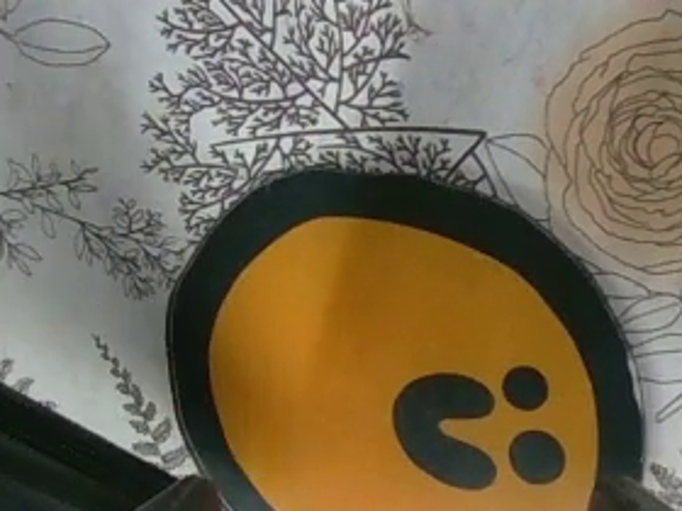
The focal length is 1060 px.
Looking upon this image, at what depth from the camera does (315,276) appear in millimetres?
186

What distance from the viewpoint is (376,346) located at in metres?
0.184

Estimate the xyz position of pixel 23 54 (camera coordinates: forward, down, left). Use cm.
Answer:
(20.4, -3.7, 5.8)

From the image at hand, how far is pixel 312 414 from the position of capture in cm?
19.1

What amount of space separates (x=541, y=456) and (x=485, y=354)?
20 mm

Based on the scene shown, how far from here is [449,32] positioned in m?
0.171

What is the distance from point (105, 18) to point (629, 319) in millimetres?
106

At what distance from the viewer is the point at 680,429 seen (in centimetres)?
16.5

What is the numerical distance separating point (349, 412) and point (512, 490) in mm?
32

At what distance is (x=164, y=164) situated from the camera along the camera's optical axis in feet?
0.643

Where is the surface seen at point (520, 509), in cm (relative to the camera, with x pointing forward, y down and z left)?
(17.7, 4.4, -3.1)

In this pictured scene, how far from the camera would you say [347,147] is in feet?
0.595

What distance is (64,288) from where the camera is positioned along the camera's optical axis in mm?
209

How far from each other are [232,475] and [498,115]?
0.276ft

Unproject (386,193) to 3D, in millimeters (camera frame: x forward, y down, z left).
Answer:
(179, -10, -8)

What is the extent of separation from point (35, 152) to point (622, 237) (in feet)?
0.365

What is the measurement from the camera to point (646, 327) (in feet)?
0.542

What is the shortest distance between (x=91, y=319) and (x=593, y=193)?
0.329 feet
